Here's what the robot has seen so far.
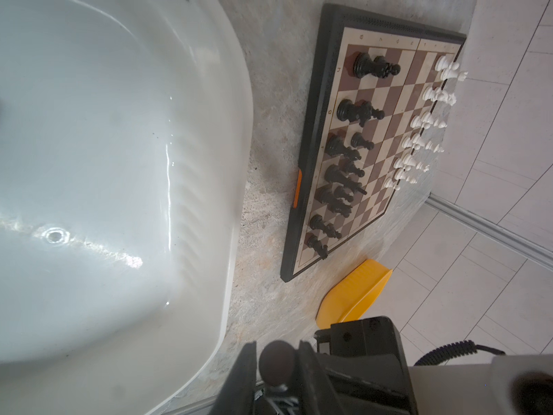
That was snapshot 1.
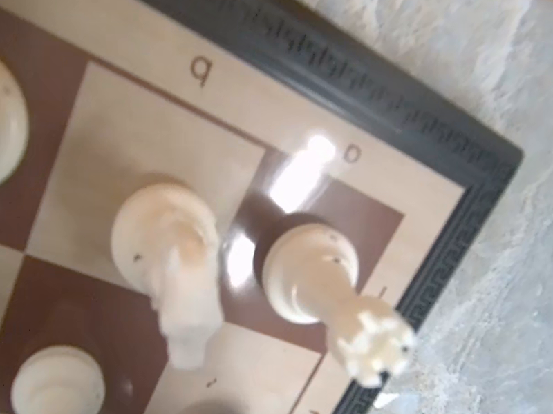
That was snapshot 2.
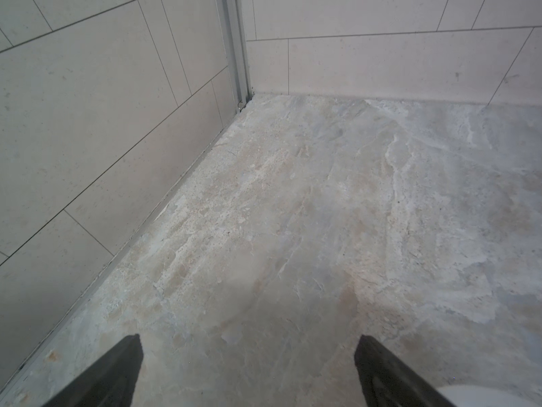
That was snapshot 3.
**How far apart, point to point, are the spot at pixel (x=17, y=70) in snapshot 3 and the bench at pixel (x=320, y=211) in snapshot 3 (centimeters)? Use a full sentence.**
The distance of the spot at pixel (x=17, y=70) in snapshot 3 from the bench at pixel (x=320, y=211) in snapshot 3 is about 30.3 centimetres.

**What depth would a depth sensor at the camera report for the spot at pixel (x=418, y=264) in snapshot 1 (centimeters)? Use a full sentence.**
Seen from the camera, the spot at pixel (x=418, y=264) in snapshot 1 lies at a depth of 79.5 centimetres.

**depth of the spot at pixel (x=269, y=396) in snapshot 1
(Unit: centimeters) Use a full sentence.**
The z-distance from the camera to the spot at pixel (x=269, y=396) in snapshot 1 is 6.2 centimetres.

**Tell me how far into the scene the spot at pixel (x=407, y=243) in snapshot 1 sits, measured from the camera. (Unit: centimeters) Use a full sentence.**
The depth of the spot at pixel (x=407, y=243) in snapshot 1 is 83.3 centimetres.

